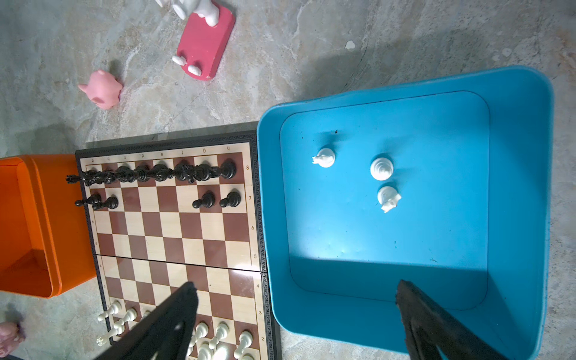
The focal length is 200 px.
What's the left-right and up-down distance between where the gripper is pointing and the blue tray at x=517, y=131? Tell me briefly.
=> 15.2 cm right and 5.2 cm up.
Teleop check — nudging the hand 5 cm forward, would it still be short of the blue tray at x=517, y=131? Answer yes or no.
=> Yes.
